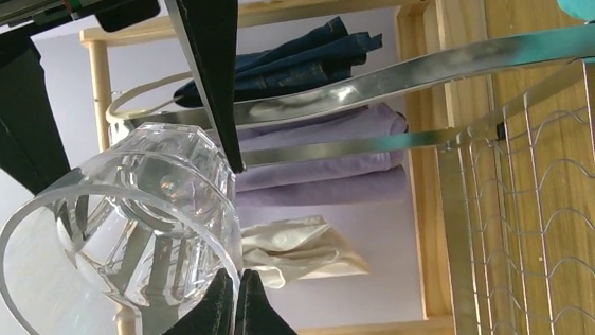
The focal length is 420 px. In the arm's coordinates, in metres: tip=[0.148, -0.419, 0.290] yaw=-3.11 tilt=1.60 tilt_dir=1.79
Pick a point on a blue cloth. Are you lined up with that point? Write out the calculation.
Blue cloth: at (575, 0)
Where the gripper would land if lowered straight down: (241, 274)
Offset right in the image ≈ 0.064 m
Offset up in the image ≈ -0.211 m (as if seen from straight overhead; perspective puts the point's pixel above the landing spot)
Image right, in the arm's axes = (cos(yaw), sin(yaw)) = (cos(-3.11), sin(-3.11)) = (-1.000, -0.032)
Image up, in the arm's axes = (-sin(yaw), cos(yaw)) = (0.032, -1.000)
Move = offset right × image right + offset up × image up = 0.064 × (-1.000, -0.032) + (-0.211) × (0.032, -1.000) = (-0.071, 0.209) m
Goal = tip + move = (0.148, -0.419) + (-0.071, 0.209) = (0.077, -0.210) m
Length of the move = √((-0.071)² + 0.209²) = 0.221 m
Lined up (within 0.02 m)? 0.221 ≥ 0.02, so no
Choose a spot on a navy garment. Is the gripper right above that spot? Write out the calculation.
Navy garment: at (318, 58)
Where the gripper would land if lowered straight down: (241, 274)
Offset right in the image ≈ 0.211 m
Offset up in the image ≈ -0.360 m (as if seen from straight overhead; perspective puts the point's pixel above the landing spot)
Image right, in the arm's axes = (cos(yaw), sin(yaw)) = (cos(-3.11), sin(-3.11)) = (-1.000, -0.032)
Image up, in the arm's axes = (-sin(yaw), cos(yaw)) = (0.032, -1.000)
Move = offset right × image right + offset up × image up = 0.211 × (-1.000, -0.032) + (-0.360) × (0.032, -1.000) = (-0.223, 0.353) m
Goal = tip + move = (0.148, -0.419) + (-0.223, 0.353) = (-0.075, -0.066) m
Length of the move = √((-0.223)² + 0.353²) = 0.418 m
Lined up (within 0.02 m)? 0.418 ≥ 0.02, so no
